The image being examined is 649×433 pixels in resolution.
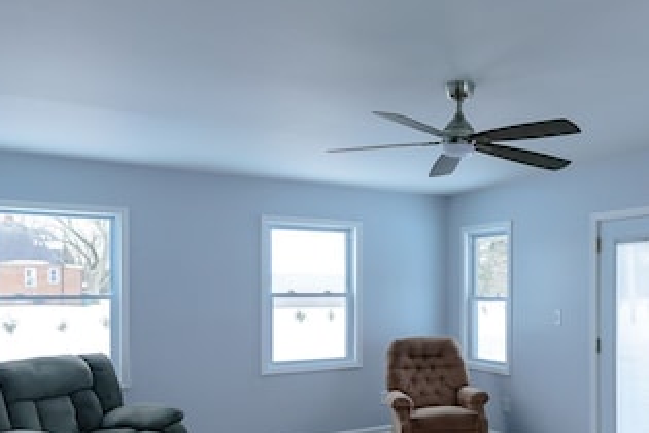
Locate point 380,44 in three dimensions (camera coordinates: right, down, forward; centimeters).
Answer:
(26, -72, 278)

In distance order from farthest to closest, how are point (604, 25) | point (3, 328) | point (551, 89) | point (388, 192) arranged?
point (388, 192)
point (3, 328)
point (551, 89)
point (604, 25)

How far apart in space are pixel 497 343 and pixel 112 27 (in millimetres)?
4550

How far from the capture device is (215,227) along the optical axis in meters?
5.84

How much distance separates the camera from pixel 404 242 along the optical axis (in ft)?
21.6

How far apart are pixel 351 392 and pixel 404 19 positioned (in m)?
4.41

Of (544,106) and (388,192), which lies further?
(388,192)

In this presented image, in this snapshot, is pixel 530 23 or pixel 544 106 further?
pixel 544 106

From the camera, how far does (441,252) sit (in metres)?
6.77

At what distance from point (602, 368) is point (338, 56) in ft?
10.9

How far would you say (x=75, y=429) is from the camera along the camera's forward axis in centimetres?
470

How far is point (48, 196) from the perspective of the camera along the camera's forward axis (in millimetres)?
5344

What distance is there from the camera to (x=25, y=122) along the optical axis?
4.39 metres

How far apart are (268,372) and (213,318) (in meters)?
0.70

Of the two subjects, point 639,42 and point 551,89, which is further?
point 551,89

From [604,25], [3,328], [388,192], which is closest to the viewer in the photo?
[604,25]

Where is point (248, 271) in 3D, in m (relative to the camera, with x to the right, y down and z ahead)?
(-0.64, 0.51, 5.90)

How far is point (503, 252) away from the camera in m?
6.04

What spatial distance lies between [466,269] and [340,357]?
1.60 m

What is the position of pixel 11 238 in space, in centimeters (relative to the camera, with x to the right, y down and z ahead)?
(-229, 20, 532)

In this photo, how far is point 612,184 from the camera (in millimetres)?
4694

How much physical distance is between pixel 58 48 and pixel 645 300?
394cm

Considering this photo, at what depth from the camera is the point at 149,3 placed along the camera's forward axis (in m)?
2.57
